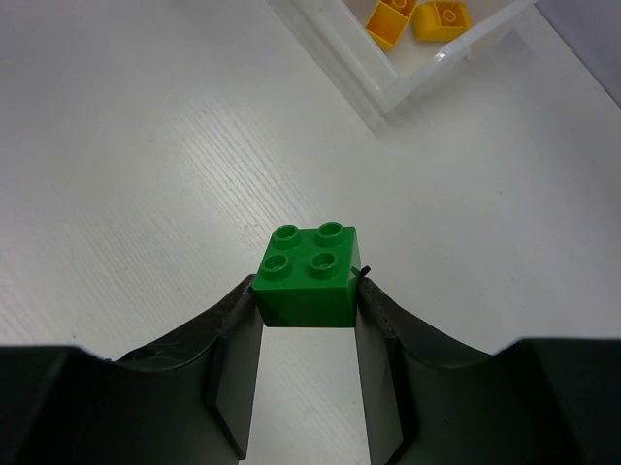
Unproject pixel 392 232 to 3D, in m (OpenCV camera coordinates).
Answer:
(0.073, 0.001, 0.328)

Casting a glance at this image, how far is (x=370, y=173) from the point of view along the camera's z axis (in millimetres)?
337

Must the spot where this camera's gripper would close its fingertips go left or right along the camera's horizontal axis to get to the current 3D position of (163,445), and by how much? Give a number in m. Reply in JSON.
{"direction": "left", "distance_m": 0.021}

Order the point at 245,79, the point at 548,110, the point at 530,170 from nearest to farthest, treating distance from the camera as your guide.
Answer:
the point at 245,79
the point at 530,170
the point at 548,110

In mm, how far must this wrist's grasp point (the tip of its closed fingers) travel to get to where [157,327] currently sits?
164

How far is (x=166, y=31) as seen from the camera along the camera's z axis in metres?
0.33

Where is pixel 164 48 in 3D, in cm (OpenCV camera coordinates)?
(-12.1, -15.4, 32.1)

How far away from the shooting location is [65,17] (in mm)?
307

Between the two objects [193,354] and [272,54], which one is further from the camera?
[272,54]

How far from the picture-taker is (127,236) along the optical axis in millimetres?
277

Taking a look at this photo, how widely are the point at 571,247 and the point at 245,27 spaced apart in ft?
1.22

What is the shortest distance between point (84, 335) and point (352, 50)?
30.2 centimetres

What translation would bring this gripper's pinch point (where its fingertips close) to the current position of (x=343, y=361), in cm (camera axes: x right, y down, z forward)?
(2.8, 7.9, 14.2)

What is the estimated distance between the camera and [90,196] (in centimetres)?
27.8

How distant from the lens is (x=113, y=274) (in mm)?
268

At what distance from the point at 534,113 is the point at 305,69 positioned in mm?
250

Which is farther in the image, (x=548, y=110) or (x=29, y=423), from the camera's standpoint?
(x=548, y=110)

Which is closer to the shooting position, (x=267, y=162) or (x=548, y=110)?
(x=267, y=162)

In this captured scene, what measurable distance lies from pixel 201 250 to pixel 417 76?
21.9 cm

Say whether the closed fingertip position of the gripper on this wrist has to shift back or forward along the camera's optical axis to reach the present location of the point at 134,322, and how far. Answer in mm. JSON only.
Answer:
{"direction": "forward", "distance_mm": 115}

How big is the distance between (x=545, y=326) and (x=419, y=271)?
0.13 meters

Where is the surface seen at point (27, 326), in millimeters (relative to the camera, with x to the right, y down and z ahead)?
(-184, 63, 249)

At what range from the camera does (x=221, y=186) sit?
0.992 ft

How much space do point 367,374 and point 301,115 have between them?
270 mm

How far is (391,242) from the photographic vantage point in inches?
12.78

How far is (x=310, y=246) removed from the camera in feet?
0.43

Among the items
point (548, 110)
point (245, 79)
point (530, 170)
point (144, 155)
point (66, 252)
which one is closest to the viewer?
point (66, 252)
